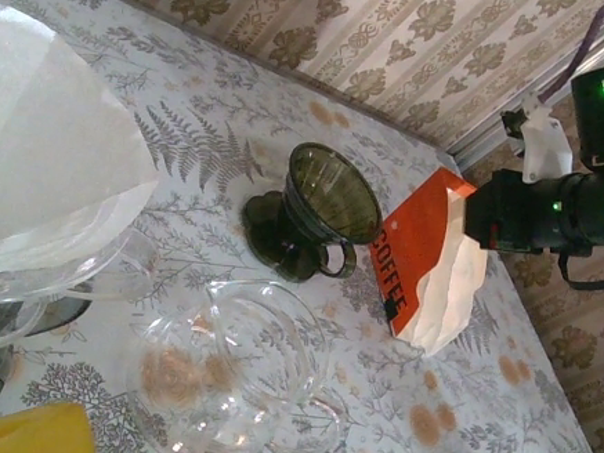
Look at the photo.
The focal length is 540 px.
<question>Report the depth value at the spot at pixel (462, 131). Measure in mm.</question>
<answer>It's 959 millimetres away.</answer>
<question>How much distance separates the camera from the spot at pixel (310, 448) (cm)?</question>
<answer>Approximately 40.5 centimetres.</answer>
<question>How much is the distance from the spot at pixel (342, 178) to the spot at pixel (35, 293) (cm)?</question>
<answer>Looks like 37.0 centimetres.</answer>
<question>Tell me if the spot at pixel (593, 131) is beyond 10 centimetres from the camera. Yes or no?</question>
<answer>yes</answer>
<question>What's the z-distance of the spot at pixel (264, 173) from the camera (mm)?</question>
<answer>Close to 557 millimetres.</answer>
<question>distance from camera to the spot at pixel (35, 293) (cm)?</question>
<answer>Estimated at 15.7 centimetres.</answer>
